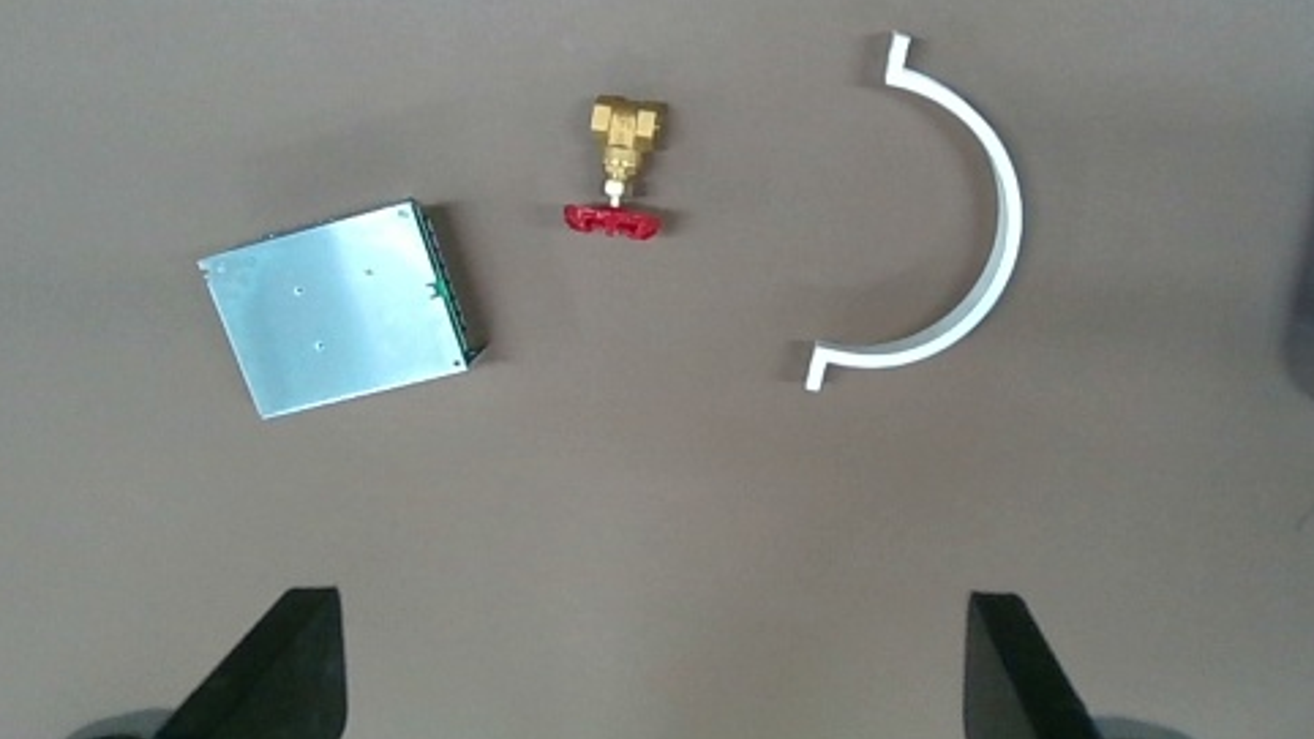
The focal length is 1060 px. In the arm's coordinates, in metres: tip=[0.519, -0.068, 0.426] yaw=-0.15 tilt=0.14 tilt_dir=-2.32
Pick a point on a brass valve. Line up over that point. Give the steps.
Brass valve: at (620, 164)
Going straight down, the gripper lands at: (764, 204)
Offset right in the picture ≈ -0.075 m
Offset up in the picture ≈ 0.026 m
Picture right, in the arm's axes = (cos(yaw), sin(yaw)) = (cos(-0.15), sin(-0.15)) = (0.989, -0.149)
Picture up, in the arm's axes = (-sin(yaw), cos(yaw)) = (0.149, 0.989)
Move = offset right × picture right + offset up × picture up = -0.075 × (0.989, -0.149) + 0.026 × (0.149, 0.989) = (-0.070, 0.037) m
New position = tip + move = (0.519, -0.068) + (-0.070, 0.037) = (0.449, -0.031) m
Length of the move = √((-0.070)² + 0.037²) = 0.079 m
Lined up already (within 0.02 m)? 0.079 ≥ 0.02, so no
